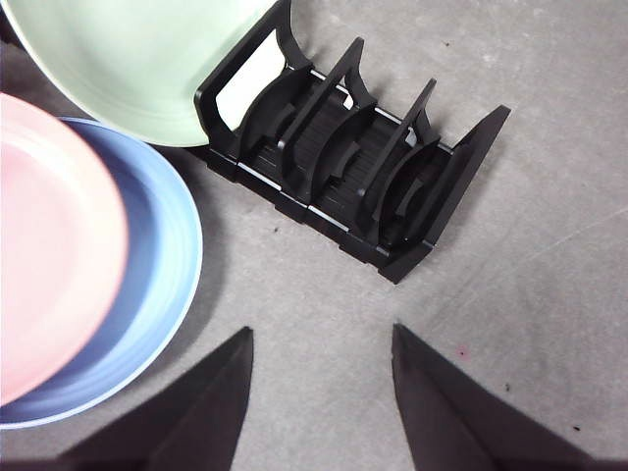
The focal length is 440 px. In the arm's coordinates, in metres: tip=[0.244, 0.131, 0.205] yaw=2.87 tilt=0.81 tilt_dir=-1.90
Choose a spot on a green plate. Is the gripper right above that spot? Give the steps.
Green plate: pixel (131, 61)
Spot straight below the gripper: (304, 398)
Offset right in the picture ≈ -0.119 m
Offset up in the picture ≈ 0.199 m
Picture right, in the arm's axes = (cos(yaw), sin(yaw)) = (cos(2.87), sin(2.87)) = (-0.963, 0.268)
Picture up, in the arm's axes = (-sin(yaw), cos(yaw)) = (-0.268, -0.963)
Move = offset right · picture right + offset up · picture up = -0.119 · (-0.963, 0.268) + 0.199 · (-0.268, -0.963) = (0.061, -0.224) m
Goal = tip + move = (0.244, 0.131) + (0.061, -0.224) = (0.305, -0.093) m
Length of the move = √(0.061² + (-0.224)²) = 0.232 m
Lined up (within 0.02 m)? 0.232 ≥ 0.02, so no
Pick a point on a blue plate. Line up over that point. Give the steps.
Blue plate: pixel (149, 309)
Spot straight below the gripper: (304, 398)
Offset right in the picture ≈ -0.103 m
Offset up in the picture ≈ 0.052 m
Picture right, in the arm's axes = (cos(yaw), sin(yaw)) = (cos(2.87), sin(2.87)) = (-0.963, 0.268)
Picture up, in the arm's axes = (-sin(yaw), cos(yaw)) = (-0.268, -0.963)
Move = offset right · picture right + offset up · picture up = -0.103 · (-0.963, 0.268) + 0.052 · (-0.268, -0.963) = (0.085, -0.078) m
Goal = tip + move = (0.244, 0.131) + (0.085, -0.078) = (0.329, 0.053) m
Length of the move = √(0.085² + (-0.078)²) = 0.115 m
Lined up to begin with (within 0.02 m)? 0.115 ≥ 0.02, so no
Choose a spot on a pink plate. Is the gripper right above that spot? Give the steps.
Pink plate: pixel (64, 218)
Spot straight below the gripper: (304, 398)
Offset right in the picture ≈ -0.171 m
Offset up in the picture ≈ 0.115 m
Picture right, in the arm's axes = (cos(yaw), sin(yaw)) = (cos(2.87), sin(2.87)) = (-0.963, 0.268)
Picture up, in the arm's axes = (-sin(yaw), cos(yaw)) = (-0.268, -0.963)
Move = offset right · picture right + offset up · picture up = -0.171 · (-0.963, 0.268) + 0.115 · (-0.268, -0.963) = (0.134, -0.157) m
Goal = tip + move = (0.244, 0.131) + (0.134, -0.157) = (0.378, -0.026) m
Length of the move = √(0.134² + (-0.157)²) = 0.206 m
Lined up (within 0.02 m)? 0.206 ≥ 0.02, so no
